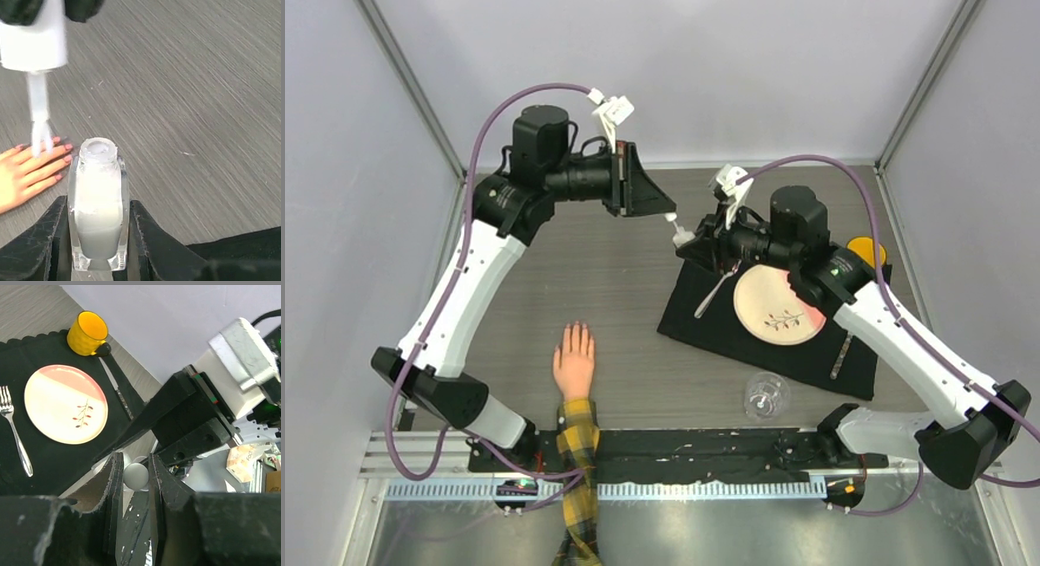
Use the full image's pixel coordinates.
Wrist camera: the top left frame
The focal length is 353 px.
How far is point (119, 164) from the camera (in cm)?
12.3
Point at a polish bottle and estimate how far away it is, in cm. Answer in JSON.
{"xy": [99, 206], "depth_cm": 11.6}
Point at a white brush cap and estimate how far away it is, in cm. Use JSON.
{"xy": [33, 39], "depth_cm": 8.3}
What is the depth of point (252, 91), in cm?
53.0
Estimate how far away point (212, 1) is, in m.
0.62
